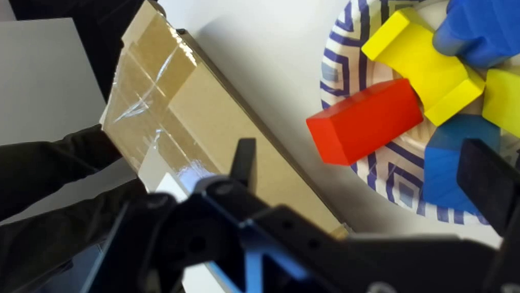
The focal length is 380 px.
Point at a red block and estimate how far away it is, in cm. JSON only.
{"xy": [365, 120], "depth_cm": 20.3}
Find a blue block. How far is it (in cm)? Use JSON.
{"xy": [483, 33], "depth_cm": 16.5}
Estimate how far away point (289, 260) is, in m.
0.08
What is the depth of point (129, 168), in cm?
157.6
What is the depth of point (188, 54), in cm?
25.5
